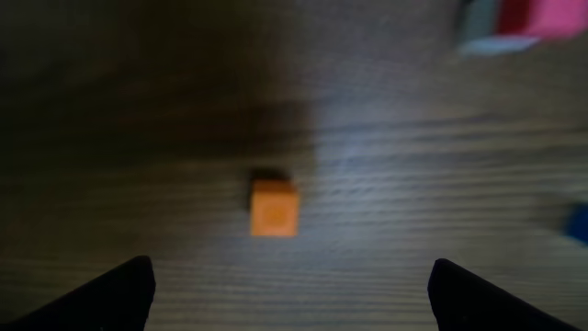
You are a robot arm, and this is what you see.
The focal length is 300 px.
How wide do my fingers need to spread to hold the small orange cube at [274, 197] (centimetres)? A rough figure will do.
3
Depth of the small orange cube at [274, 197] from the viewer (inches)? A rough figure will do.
7
